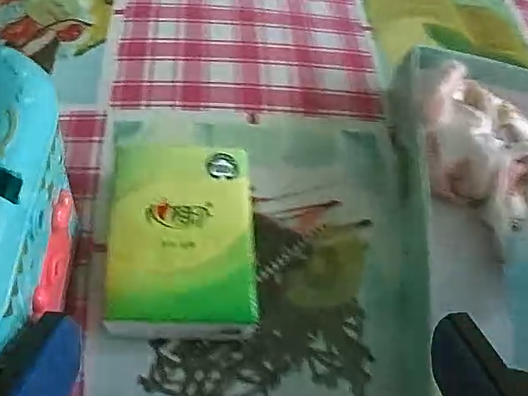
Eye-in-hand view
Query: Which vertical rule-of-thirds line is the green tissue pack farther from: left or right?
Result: right
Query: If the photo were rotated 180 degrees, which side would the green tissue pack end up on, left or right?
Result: right
